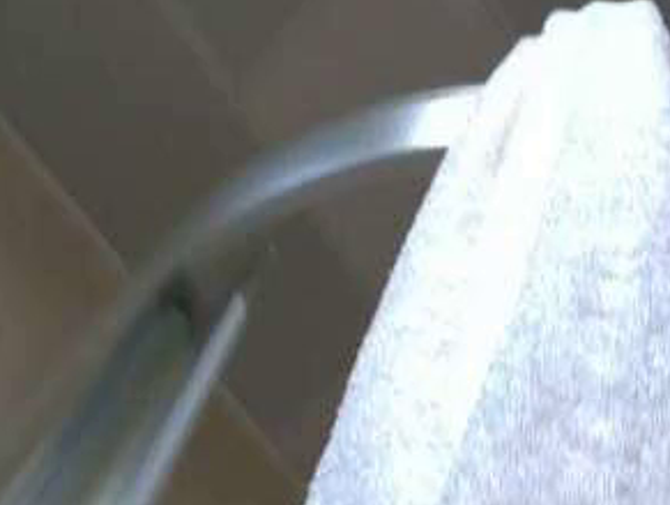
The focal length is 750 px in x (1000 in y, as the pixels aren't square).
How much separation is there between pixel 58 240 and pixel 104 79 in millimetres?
180

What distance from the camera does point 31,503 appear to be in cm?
45.4

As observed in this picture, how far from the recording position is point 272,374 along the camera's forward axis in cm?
108.6

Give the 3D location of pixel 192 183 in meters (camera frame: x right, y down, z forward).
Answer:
(-0.174, -0.064, 1.006)

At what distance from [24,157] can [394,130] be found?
0.71 m

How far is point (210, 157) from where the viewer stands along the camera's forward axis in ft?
3.23

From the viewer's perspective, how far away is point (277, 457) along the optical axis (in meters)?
1.15

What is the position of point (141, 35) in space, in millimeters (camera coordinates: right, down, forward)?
(-218, -189, 943)

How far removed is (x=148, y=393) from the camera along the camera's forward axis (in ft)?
1.68

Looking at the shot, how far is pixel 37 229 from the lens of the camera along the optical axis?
1041 mm

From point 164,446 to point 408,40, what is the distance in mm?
494

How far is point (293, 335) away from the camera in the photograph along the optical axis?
1.05 m

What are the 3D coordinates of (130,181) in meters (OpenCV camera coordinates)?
(-0.256, -0.068, 1.039)

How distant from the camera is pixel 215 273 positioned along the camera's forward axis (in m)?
0.59

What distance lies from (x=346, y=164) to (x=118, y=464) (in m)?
0.20

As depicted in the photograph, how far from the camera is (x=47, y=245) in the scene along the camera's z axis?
1041mm
